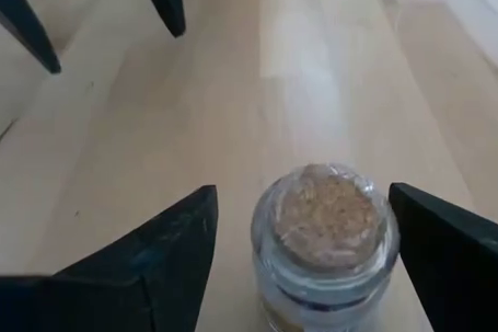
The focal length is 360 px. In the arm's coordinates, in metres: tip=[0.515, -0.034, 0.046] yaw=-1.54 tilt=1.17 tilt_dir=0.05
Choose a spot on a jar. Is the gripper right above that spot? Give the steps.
Jar: at (326, 238)
Going straight down, the gripper lands at: (303, 205)
Error right in the picture ≈ 0.004 m
Error up in the picture ≈ -0.018 m
Picture right, in the arm's axes = (cos(yaw), sin(yaw)) = (cos(-1.54), sin(-1.54)) = (0.031, -1.000)
Picture up, in the arm's axes = (-sin(yaw), cos(yaw)) = (1.000, 0.031)
Move = error right · picture right + error up · picture up = 0.004 · (0.031, -1.000) + (-0.018) · (1.000, 0.031) = (-0.018, -0.005) m
Target = tip + move = (0.515, -0.034) + (-0.018, -0.005) = (0.497, -0.039) m
Length of the move = √((-0.018)² + (-0.005)²) = 0.019 m
Lined up (within 0.02 m)? 0.019 < 0.02, so yes
